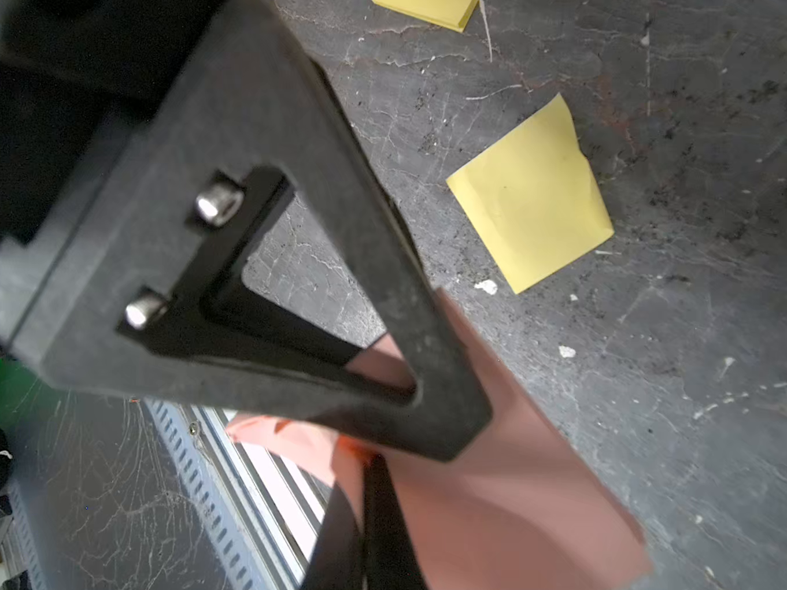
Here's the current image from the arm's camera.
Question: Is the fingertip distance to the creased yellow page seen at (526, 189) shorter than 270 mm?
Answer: Yes

